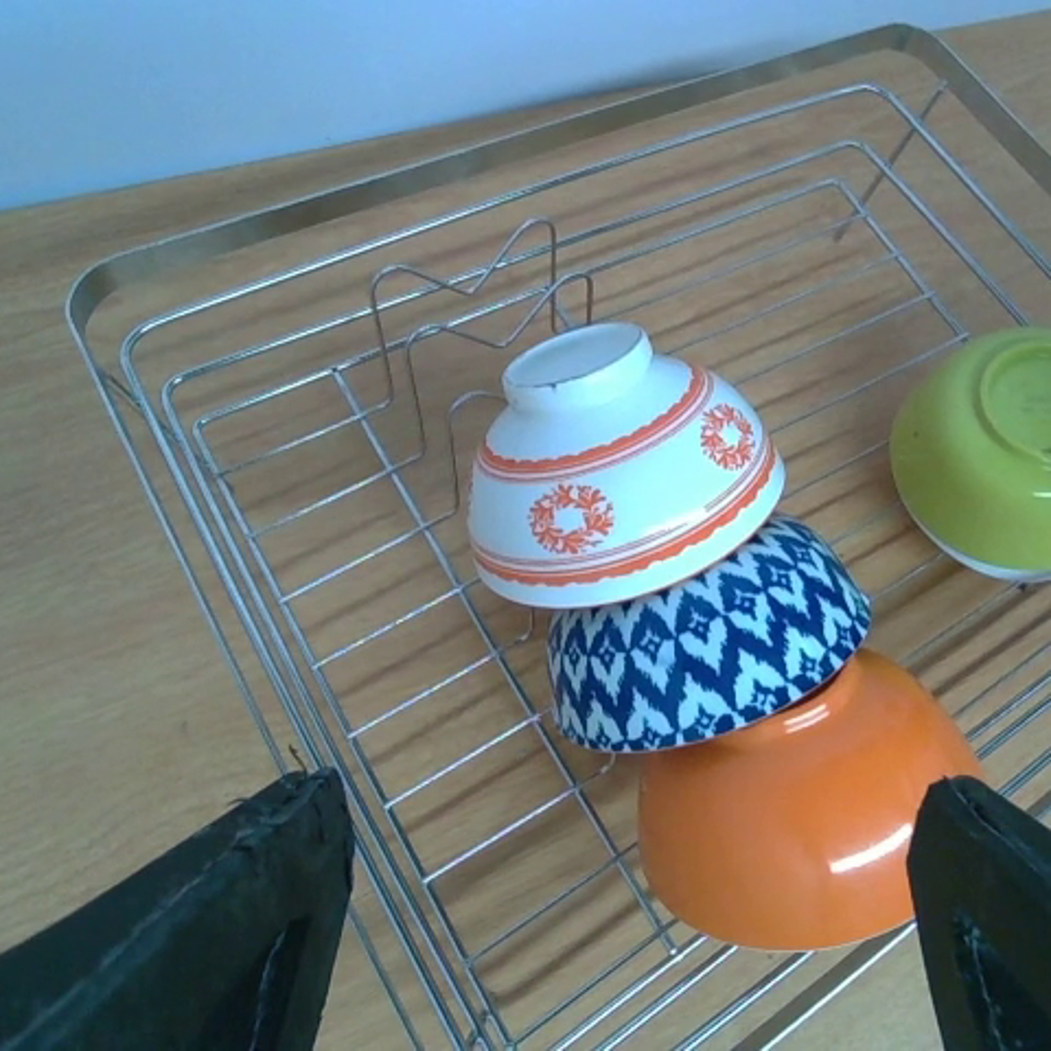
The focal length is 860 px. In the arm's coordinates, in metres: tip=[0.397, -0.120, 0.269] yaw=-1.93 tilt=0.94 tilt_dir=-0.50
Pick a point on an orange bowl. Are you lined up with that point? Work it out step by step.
Orange bowl: pixel (774, 822)
Where the gripper would land if lowered vertically: (497, 913)
Gap right in the image ≈ 0.068 m
Gap up in the image ≈ 0.020 m
Image right, in the arm's axes = (cos(yaw), sin(yaw)) = (cos(-1.93), sin(-1.93)) = (-0.352, -0.936)
Image up, in the arm's axes = (-sin(yaw), cos(yaw)) = (0.936, -0.352)
Move = gap right × image right + gap up × image up = 0.068 × (-0.352, -0.936) + 0.020 × (0.936, -0.352) = (-0.005, -0.071) m
Target = tip + move = (0.397, -0.120) + (-0.005, -0.071) = (0.392, -0.191) m
Length of the move = √((-0.005)² + (-0.071)²) = 0.071 m
Lined up (within 0.02 m)? 0.071 ≥ 0.02, so no
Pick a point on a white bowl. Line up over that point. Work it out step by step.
White bowl: pixel (627, 469)
Where the gripper would land if lowered vertically: (497, 913)
Gap right in the image ≈ 0.020 m
Gap up in the image ≈ 0.113 m
Image right, in the arm's axes = (cos(yaw), sin(yaw)) = (cos(-1.93), sin(-1.93)) = (-0.352, -0.936)
Image up, in the arm's axes = (-sin(yaw), cos(yaw)) = (0.936, -0.352)
Move = gap right × image right + gap up × image up = 0.020 × (-0.352, -0.936) + 0.113 × (0.936, -0.352) = (0.099, -0.058) m
Target = tip + move = (0.397, -0.120) + (0.099, -0.058) = (0.496, -0.178) m
Length of the move = √(0.099² + (-0.058)²) = 0.115 m
Lined up to begin with (within 0.02 m)? 0.115 ≥ 0.02, so no
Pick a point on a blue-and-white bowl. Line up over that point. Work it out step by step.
Blue-and-white bowl: pixel (677, 666)
Where the gripper would land if lowered vertically: (497, 913)
Gap right in the image ≈ 0.040 m
Gap up in the image ≈ 0.062 m
Image right, in the arm's axes = (cos(yaw), sin(yaw)) = (cos(-1.93), sin(-1.93)) = (-0.352, -0.936)
Image up, in the arm's axes = (-sin(yaw), cos(yaw)) = (0.936, -0.352)
Move = gap right × image right + gap up × image up = 0.040 × (-0.352, -0.936) + 0.062 × (0.936, -0.352) = (0.044, -0.059) m
Target = tip + move = (0.397, -0.120) + (0.044, -0.059) = (0.441, -0.179) m
Length of the move = √(0.044² + (-0.059)²) = 0.074 m
Lined up to begin with (within 0.02 m)? 0.074 ≥ 0.02, so no
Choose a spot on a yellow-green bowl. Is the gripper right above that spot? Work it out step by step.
Yellow-green bowl: pixel (1021, 443)
Where the gripper would land if lowered vertically: (497, 913)
Gap right in the image ≈ 0.189 m
Gap up in the image ≈ 0.173 m
Image right, in the arm's axes = (cos(yaw), sin(yaw)) = (cos(-1.93), sin(-1.93)) = (-0.352, -0.936)
Image up, in the arm's axes = (-sin(yaw), cos(yaw)) = (0.936, -0.352)
Move = gap right × image right + gap up × image up = 0.189 × (-0.352, -0.936) + 0.173 × (0.936, -0.352) = (0.095, -0.238) m
Target = tip + move = (0.397, -0.120) + (0.095, -0.238) = (0.492, -0.358) m
Length of the move = √(0.095² + (-0.238)²) = 0.256 m
Lined up (within 0.02 m)? 0.256 ≥ 0.02, so no
